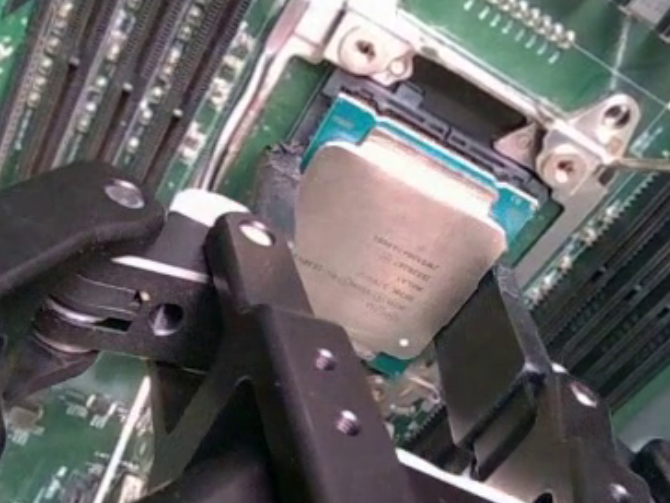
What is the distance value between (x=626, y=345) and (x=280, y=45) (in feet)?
0.352

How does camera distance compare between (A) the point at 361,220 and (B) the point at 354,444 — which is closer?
(B) the point at 354,444

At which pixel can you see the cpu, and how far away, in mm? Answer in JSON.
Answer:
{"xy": [394, 225], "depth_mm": 142}

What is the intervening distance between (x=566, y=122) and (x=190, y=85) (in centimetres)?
7.3

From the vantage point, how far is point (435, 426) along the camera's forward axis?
0.189m

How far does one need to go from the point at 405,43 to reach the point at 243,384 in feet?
0.241

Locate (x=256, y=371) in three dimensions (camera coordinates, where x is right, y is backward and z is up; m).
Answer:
(-0.009, -0.083, -0.014)

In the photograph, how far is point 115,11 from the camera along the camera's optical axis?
130mm

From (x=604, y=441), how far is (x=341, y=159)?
0.217ft

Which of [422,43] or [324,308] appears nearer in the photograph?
[422,43]

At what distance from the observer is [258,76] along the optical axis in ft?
0.456

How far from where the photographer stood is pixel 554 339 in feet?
0.568

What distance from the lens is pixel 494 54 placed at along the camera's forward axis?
0.138 metres

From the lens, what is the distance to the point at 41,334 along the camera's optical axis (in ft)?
0.322

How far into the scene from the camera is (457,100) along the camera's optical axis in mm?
142

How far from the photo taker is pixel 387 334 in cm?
15.7

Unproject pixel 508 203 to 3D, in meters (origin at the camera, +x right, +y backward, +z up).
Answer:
(0.035, -0.148, 0.010)

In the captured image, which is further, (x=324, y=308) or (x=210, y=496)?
(x=324, y=308)
